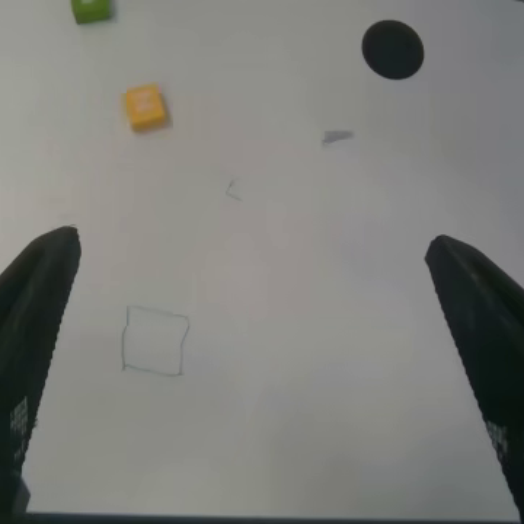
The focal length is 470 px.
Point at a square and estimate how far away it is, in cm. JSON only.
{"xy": [156, 328], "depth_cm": 37.6}
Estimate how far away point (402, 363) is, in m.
0.390
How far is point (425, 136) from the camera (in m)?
0.420
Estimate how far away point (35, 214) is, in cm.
37.8
